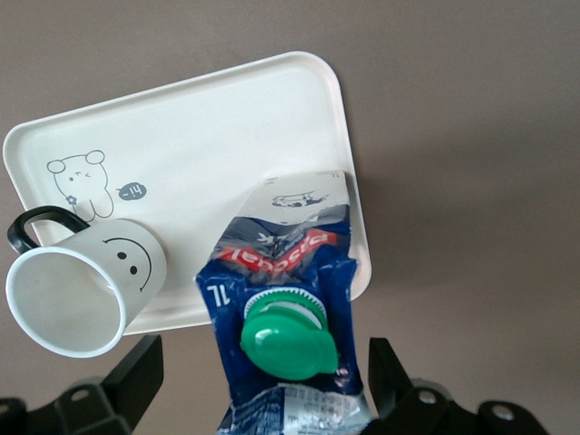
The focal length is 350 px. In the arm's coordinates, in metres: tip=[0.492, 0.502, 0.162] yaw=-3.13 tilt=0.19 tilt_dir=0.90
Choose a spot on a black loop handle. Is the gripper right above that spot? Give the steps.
Black loop handle: at (19, 239)
Where the gripper would land: (269, 346)
Gap right in the picture ≈ -0.212 m
Gap up in the picture ≈ 0.017 m
Picture right, in the arm's axes = (cos(yaw), sin(yaw)) = (cos(-3.13), sin(-3.13)) = (-1.000, -0.012)
Picture up, in the arm's axes = (-sin(yaw), cos(yaw)) = (0.012, -1.000)
Move = gap right × picture right + gap up × picture up = -0.212 × (-1.000, -0.012) + 0.017 × (0.012, -1.000) = (0.212, -0.014) m
Goal = tip + move = (0.492, 0.502) + (0.212, -0.014) = (0.704, 0.488) m
Distance to move = √(0.212² + (-0.014)²) = 0.212 m
Lined up (within 0.02 m)? 0.212 ≥ 0.02, so no
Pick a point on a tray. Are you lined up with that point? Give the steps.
Tray: at (169, 158)
Where the gripper would land: (269, 346)
Gap right in the picture ≈ -0.116 m
Gap up in the picture ≈ 0.072 m
Picture right, in the arm's axes = (cos(yaw), sin(yaw)) = (cos(-3.13), sin(-3.13)) = (-1.000, -0.012)
Picture up, in the arm's axes = (-sin(yaw), cos(yaw)) = (0.012, -1.000)
Move = gap right × picture right + gap up × picture up = -0.116 × (-1.000, -0.012) + 0.072 × (0.012, -1.000) = (0.117, -0.071) m
Goal = tip + move = (0.492, 0.502) + (0.117, -0.071) = (0.609, 0.431) m
Distance to move = √(0.117² + (-0.071)²) = 0.137 m
Lined up (within 0.02 m)? 0.137 ≥ 0.02, so no
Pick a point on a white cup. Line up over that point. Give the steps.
White cup: at (77, 289)
Where the gripper would land: (269, 346)
Gap right in the picture ≈ -0.199 m
Gap up in the picture ≈ -0.042 m (as if seen from straight overhead; perspective puts the point's pixel above the landing spot)
Picture right, in the arm's axes = (cos(yaw), sin(yaw)) = (cos(-3.13), sin(-3.13)) = (-1.000, -0.012)
Picture up, in the arm's axes = (-sin(yaw), cos(yaw)) = (0.012, -1.000)
Move = gap right × picture right + gap up × picture up = -0.199 × (-1.000, -0.012) + (-0.042) × (0.012, -1.000) = (0.198, 0.044) m
Goal = tip + move = (0.492, 0.502) + (0.198, 0.044) = (0.690, 0.546) m
Distance to move = √(0.198² + 0.044²) = 0.203 m
Already lined up (within 0.02 m)? 0.203 ≥ 0.02, so no
